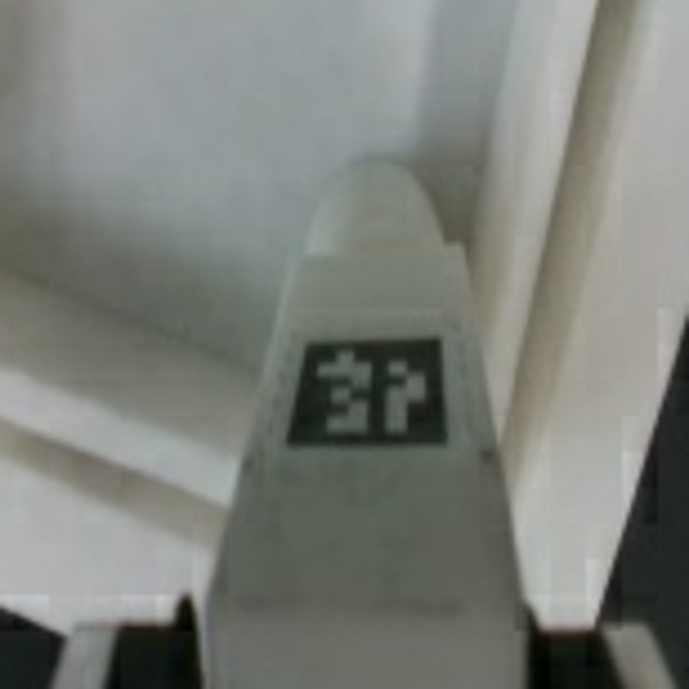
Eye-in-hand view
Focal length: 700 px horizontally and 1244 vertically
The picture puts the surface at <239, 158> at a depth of 15.9 centimeters.
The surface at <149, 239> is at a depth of 16.3 centimeters.
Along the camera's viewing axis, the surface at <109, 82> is 15.5 centimeters out.
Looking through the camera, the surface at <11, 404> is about 14.4 centimeters away.
